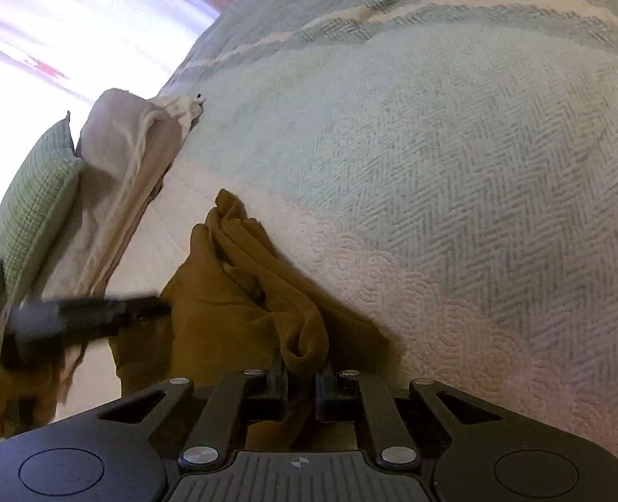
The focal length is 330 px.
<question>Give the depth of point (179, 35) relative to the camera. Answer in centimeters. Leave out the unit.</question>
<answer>131.9</answer>
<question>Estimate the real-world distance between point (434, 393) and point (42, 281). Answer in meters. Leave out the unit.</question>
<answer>0.837</answer>
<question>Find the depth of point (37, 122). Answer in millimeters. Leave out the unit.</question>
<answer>1013</answer>
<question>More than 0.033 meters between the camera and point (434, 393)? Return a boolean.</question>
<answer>true</answer>
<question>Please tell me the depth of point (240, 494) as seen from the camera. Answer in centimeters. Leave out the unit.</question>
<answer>4.3</answer>
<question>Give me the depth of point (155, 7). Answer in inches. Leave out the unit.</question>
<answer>46.5</answer>
